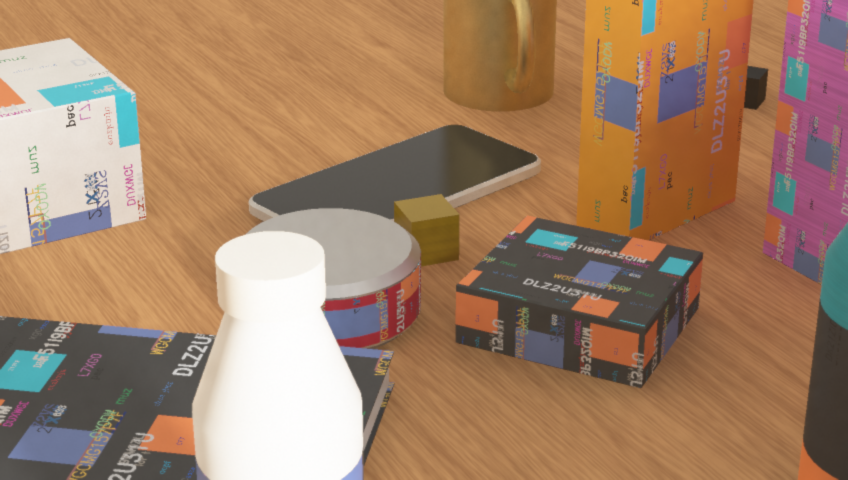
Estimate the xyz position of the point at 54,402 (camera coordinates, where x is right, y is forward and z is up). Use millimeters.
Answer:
(-146, 643, -64)

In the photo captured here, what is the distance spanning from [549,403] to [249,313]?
0.843 feet

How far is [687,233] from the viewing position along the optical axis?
81.3cm

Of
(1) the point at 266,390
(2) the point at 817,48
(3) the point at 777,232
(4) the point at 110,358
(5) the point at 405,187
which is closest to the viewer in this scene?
(1) the point at 266,390

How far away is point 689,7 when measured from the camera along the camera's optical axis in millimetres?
764

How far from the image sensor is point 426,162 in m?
0.87

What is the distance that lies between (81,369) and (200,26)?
1.558 ft

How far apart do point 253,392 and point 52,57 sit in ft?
1.45

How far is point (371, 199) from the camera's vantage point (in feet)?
2.73

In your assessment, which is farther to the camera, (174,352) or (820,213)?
(820,213)

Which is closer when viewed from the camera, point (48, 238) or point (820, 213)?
point (820, 213)

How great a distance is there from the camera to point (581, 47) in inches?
41.65

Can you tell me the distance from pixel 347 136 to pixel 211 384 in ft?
1.58

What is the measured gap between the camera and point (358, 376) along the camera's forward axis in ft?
2.16

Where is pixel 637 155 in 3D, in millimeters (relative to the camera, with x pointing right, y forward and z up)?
(102, 775, 40)

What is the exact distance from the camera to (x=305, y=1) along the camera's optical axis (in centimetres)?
114.4

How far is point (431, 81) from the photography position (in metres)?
1.00
